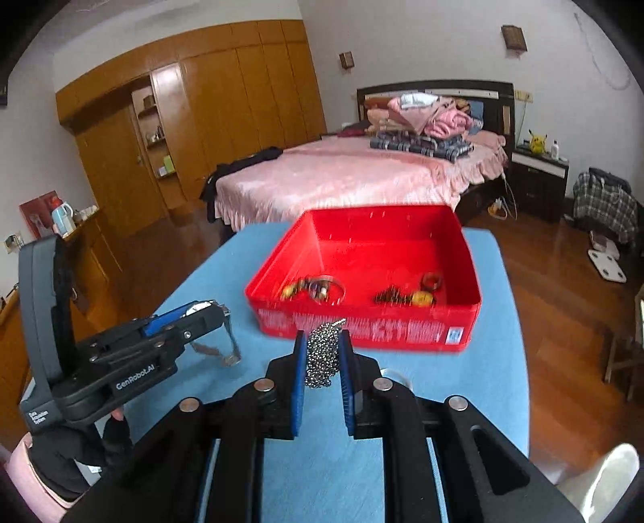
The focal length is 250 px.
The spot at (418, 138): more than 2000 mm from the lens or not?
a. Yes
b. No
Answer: b. No
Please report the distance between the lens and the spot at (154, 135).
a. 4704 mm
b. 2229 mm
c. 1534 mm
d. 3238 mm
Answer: b. 2229 mm
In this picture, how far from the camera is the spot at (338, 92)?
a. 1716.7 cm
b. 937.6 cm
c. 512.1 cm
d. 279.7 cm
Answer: d. 279.7 cm
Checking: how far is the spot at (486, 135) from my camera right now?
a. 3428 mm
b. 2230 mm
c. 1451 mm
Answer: c. 1451 mm
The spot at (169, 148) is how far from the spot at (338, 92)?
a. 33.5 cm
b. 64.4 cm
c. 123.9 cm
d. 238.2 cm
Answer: d. 238.2 cm
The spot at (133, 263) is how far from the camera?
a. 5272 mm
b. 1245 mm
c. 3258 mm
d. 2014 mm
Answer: d. 2014 mm
